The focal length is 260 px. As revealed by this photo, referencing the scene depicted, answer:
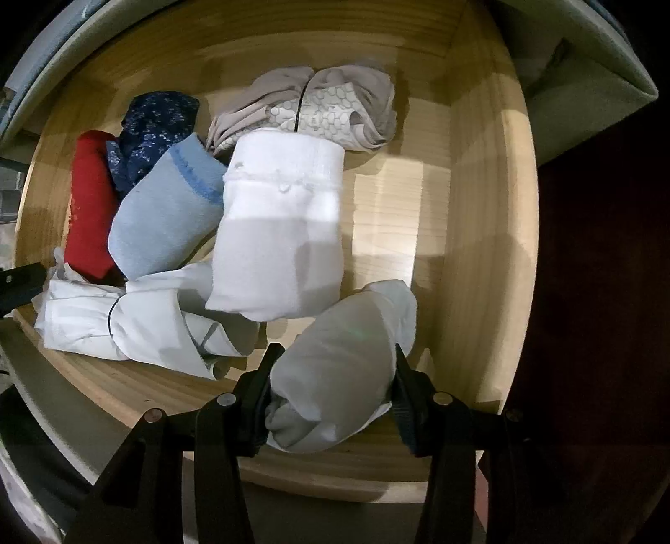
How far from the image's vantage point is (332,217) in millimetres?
110

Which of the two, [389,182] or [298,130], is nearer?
[298,130]

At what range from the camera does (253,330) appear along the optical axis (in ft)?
0.445

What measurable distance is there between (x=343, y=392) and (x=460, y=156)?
5.47 inches

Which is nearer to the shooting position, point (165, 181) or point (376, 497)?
point (376, 497)

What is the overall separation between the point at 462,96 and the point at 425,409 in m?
0.171

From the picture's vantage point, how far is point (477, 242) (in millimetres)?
105

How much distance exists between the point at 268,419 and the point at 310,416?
1.5 centimetres

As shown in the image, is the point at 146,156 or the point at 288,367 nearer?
the point at 288,367

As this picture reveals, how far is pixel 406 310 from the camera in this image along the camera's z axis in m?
0.137

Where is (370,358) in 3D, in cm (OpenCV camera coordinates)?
(1.4, 2.8, 9.6)

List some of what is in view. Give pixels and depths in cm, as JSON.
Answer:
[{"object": "open light wooden drawer", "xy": [473, 234], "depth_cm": 10.8}]

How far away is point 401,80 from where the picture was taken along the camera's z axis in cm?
13.9

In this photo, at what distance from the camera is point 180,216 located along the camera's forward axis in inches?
4.47

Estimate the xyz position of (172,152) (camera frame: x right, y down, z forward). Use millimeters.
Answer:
(-91, -74, 111)

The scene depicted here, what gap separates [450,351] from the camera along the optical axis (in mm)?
117

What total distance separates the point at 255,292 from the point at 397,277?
7.9 centimetres

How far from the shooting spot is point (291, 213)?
10.5cm
